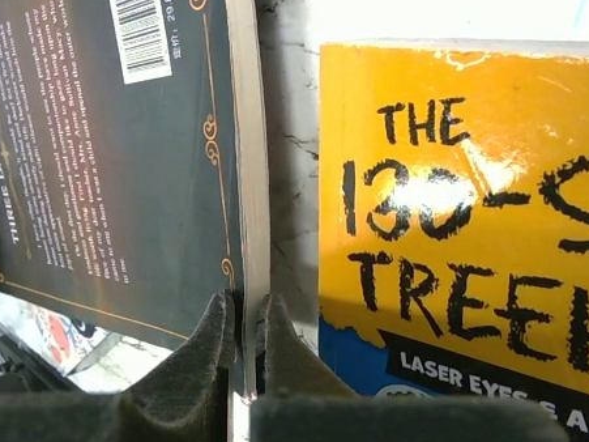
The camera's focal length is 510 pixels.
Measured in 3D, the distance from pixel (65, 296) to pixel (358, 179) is 0.17 m.
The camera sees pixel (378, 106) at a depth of 0.10 m.
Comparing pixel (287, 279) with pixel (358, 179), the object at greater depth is pixel (287, 279).
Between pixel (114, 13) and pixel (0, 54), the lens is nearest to pixel (114, 13).
